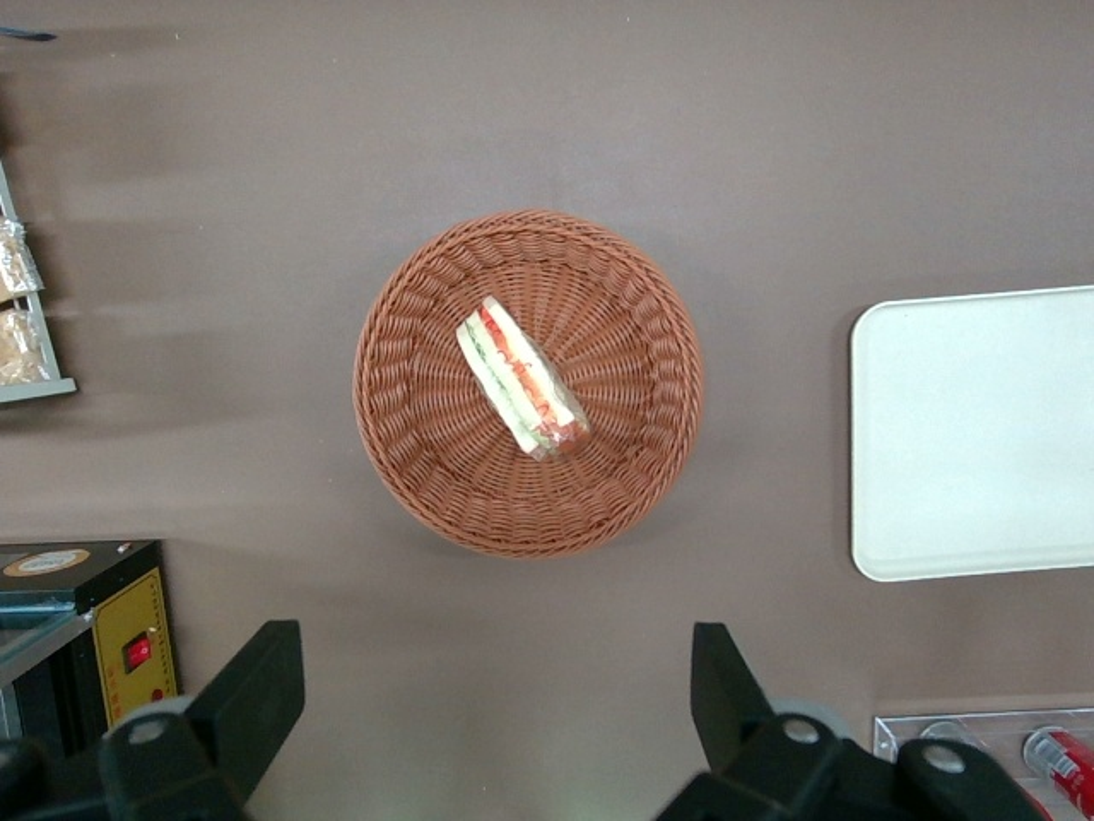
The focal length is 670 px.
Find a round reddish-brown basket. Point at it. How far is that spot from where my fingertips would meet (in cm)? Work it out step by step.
Where the fingertips would meet: pixel (502, 632), depth ≈ 16.3 cm
Round reddish-brown basket: pixel (583, 291), depth ≈ 58.3 cm
Ahead = object depth - fingertip depth = 58.3 - 16.3 = 42.0 cm
Right of the fingertips ≈ 4.0 cm
Down from the fingertips ≈ -16.5 cm
Total distance = √(ahead² + right² + down²) = √(42.0² + 4.0² + (-16.5)²) = 45.3 cm
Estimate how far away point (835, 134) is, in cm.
57.4
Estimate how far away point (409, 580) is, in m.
0.64
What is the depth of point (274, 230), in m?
0.59
